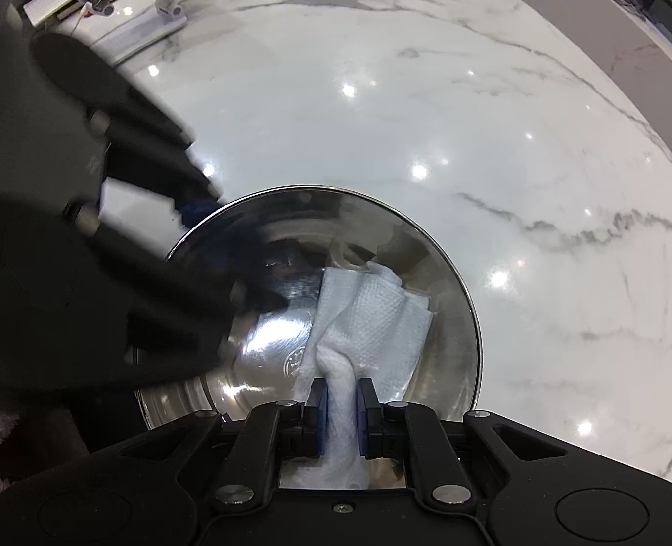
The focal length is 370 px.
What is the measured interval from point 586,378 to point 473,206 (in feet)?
0.47

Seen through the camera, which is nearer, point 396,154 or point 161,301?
point 161,301

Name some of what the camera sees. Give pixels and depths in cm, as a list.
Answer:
- steel bowl (450, 313): 14.4 cm
- white marble bench (519, 140): 26.4 cm

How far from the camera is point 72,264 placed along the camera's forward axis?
0.07m

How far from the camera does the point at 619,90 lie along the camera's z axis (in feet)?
1.08

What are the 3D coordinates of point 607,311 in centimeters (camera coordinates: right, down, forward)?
(20.3, 2.5, 22.1)

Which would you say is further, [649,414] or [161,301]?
[649,414]

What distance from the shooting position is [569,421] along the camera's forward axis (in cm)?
19.3

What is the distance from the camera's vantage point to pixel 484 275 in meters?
0.22

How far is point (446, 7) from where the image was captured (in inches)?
12.97

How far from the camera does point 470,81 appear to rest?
282mm

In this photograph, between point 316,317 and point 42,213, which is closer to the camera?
point 42,213

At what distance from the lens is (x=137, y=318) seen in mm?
84

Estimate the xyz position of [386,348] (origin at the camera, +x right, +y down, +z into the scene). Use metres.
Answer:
(0.020, 0.030, 0.146)

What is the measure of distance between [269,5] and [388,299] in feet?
1.11

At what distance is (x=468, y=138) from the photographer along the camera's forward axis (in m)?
0.26

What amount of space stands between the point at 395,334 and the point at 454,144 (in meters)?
0.17

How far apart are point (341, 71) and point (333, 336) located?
0.23 metres
